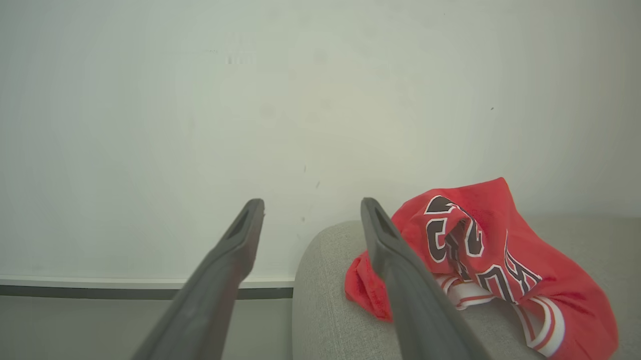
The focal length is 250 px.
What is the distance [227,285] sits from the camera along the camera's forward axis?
2.95 inches

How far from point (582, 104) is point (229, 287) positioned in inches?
33.03

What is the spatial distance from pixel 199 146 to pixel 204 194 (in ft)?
0.35

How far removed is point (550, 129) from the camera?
563mm

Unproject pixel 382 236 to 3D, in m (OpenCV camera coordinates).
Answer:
(0.022, 0.014, 0.088)

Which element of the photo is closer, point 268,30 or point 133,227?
point 268,30

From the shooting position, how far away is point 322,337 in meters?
0.28

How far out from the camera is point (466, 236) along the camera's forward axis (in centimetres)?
22.3

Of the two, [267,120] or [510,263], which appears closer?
[510,263]

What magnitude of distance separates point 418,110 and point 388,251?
0.51m

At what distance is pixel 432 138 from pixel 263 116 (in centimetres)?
37.1

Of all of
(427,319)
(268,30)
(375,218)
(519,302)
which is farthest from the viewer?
(268,30)

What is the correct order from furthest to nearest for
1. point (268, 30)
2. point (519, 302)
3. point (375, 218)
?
point (268, 30) > point (519, 302) > point (375, 218)

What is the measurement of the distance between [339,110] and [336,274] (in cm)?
32.9

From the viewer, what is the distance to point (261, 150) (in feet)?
1.68

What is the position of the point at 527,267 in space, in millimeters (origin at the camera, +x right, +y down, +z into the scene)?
(200, 69, 232)

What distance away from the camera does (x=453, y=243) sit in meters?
0.23

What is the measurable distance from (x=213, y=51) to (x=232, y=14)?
0.07 meters

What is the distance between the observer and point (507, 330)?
9.28 inches

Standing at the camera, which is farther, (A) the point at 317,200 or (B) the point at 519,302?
(A) the point at 317,200

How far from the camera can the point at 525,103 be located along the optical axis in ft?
1.74

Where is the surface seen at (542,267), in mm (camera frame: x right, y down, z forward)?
(218, 70, 234)

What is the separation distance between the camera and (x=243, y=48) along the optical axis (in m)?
0.44
